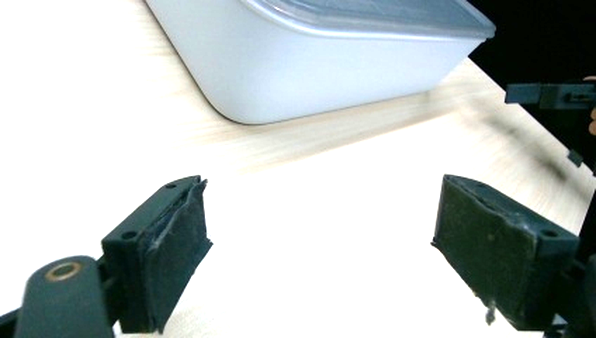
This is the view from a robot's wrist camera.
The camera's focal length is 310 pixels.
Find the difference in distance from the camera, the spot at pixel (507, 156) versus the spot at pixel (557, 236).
by 295 millimetres
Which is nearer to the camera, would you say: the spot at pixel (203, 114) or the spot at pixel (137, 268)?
The spot at pixel (137, 268) is nearer the lens.
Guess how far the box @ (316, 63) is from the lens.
177 millimetres, roughly.
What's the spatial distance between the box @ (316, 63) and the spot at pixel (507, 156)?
Close to 300 millimetres.
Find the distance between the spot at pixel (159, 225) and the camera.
70 millimetres, roughly.
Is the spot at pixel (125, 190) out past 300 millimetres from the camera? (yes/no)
no
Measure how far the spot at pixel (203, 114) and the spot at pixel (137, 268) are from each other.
144 millimetres or so.
